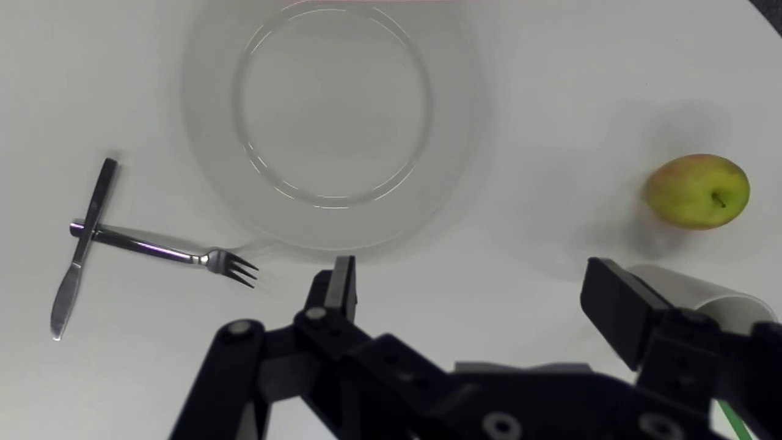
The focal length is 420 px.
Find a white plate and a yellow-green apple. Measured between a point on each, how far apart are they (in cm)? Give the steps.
White plate: at (335, 226), depth ≈ 39.4 cm
Yellow-green apple: at (696, 190), depth ≈ 35.4 cm
Gap in the image plane ≈ 31.1 cm
Depth gap = 39.4 - 35.4 = 4.0 cm
Total distance = sqrt(gap in the image plane^2 + depth gap^2) = sqrt(31.1^2 + 4.0^2) = 31.4 cm
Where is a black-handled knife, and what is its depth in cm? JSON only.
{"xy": [65, 299], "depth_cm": 41.8}
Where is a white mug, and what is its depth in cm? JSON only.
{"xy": [669, 284], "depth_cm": 38.1}
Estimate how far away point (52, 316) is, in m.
0.422
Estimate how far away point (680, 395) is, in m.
0.080
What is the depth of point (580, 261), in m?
0.424
